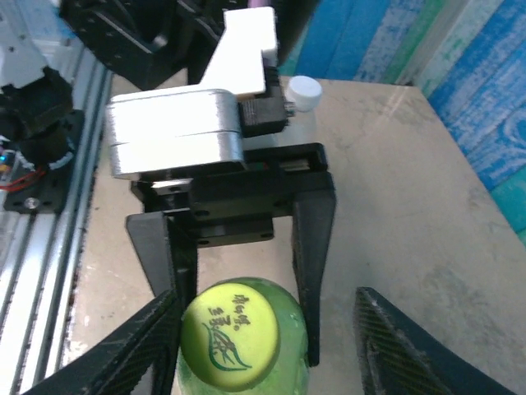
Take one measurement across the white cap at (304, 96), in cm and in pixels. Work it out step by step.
Actual span ≈ 4.2 cm
Opposite edges: (304, 76), (304, 112)
Span in pixels = 112 - 76 = 36 px
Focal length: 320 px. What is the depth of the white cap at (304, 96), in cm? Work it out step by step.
Depth = focal length × actual span / span in pixels = 320 × 4.2 / 36 = 37.3 cm
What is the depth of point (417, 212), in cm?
55.7
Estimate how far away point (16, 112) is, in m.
0.359
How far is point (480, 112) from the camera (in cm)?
66.3
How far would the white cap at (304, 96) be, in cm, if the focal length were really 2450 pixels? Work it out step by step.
Depth = focal length × actual span / span in pixels = 2450 × 4.2 / 36 = 285.8 cm
